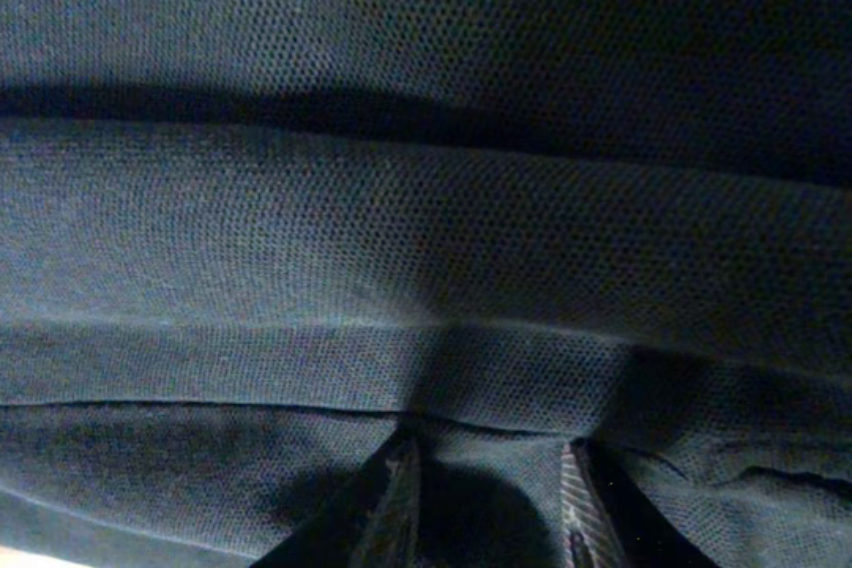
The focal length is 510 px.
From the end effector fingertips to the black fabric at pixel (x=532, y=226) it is 2.1 in.
